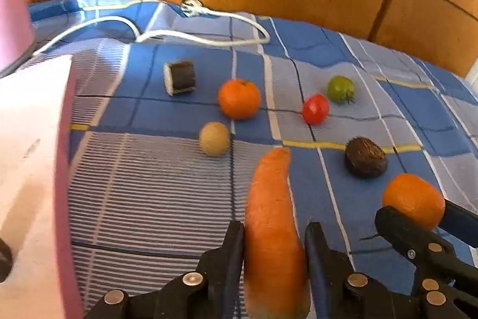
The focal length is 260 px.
If you ran a tape measure from the lens to each object, which of the carrot or the red tomato @ 314,109 would give the larger reading?
=> the red tomato
If you covered the half of the photo that does show the red tomato @ 314,109, which half would stay visible, left or right?
=> left
Suppose a cable pulls the carrot and the red tomato @ 314,109 toward the lens at the same speed. Does the red tomato @ 314,109 arrive first?
=> no
